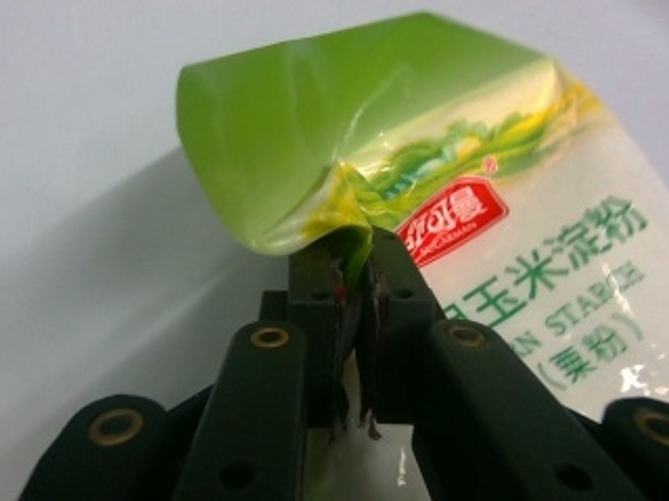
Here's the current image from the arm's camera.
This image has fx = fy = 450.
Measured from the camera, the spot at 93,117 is 13 cm away.
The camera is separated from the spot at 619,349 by 13 cm.
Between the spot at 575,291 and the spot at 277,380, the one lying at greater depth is the spot at 575,291.
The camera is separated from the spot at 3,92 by 13 cm.
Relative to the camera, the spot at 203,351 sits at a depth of 11 cm.
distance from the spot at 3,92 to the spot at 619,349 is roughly 20 cm
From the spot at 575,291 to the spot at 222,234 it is 10 cm.
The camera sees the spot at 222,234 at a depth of 12 cm.
